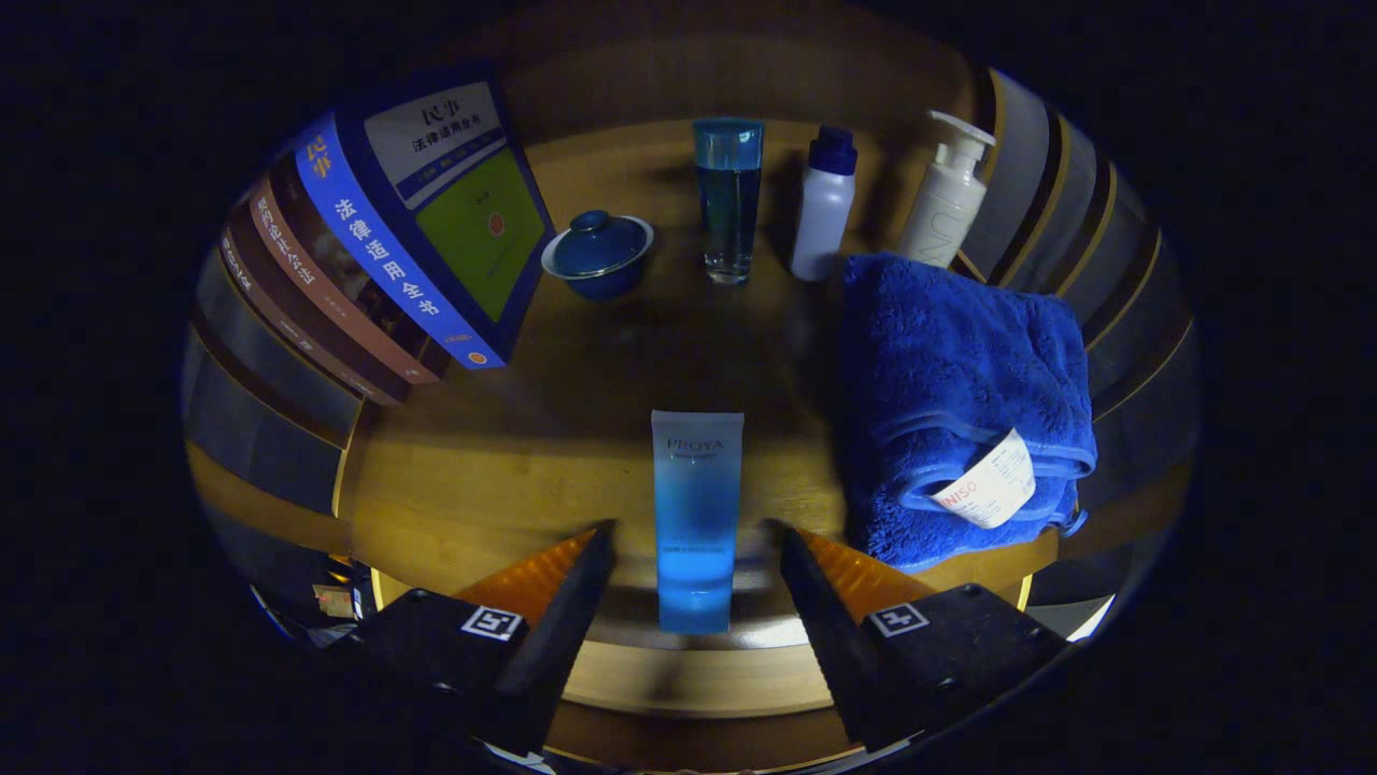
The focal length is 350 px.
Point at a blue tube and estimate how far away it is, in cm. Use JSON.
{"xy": [685, 577], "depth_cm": 13.5}
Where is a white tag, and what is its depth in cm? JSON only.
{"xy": [987, 504], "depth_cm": 9.2}
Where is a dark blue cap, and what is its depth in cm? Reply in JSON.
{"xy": [839, 154], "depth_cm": 13.5}
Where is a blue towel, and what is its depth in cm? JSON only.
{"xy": [963, 351], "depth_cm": 11.5}
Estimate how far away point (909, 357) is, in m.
0.116
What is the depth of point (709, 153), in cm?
13.5
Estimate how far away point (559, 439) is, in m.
0.190
